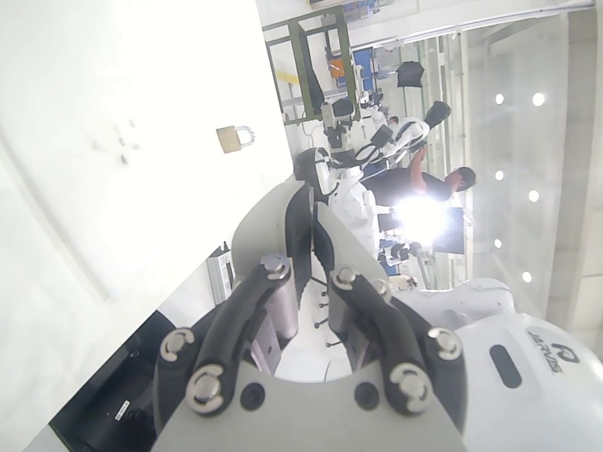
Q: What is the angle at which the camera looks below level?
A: ~17°
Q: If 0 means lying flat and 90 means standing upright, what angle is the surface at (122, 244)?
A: ~0°
